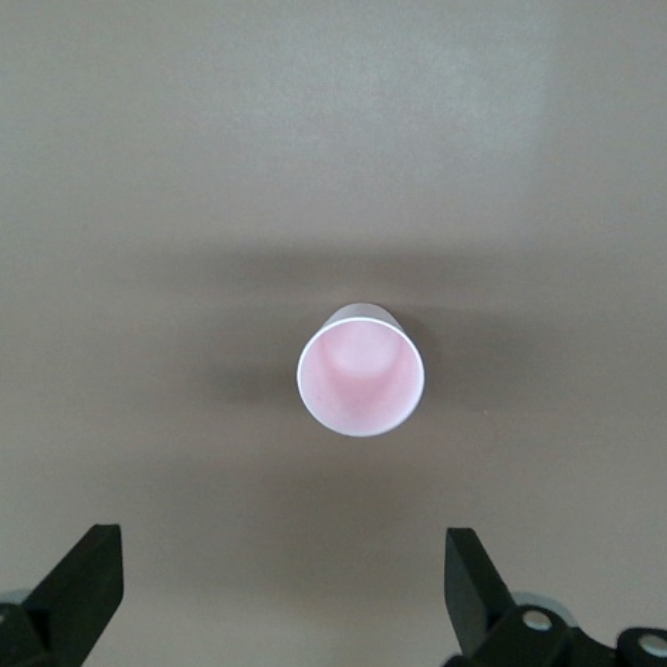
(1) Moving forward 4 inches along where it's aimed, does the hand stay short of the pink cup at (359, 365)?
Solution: yes
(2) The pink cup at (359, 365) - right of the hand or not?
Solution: yes
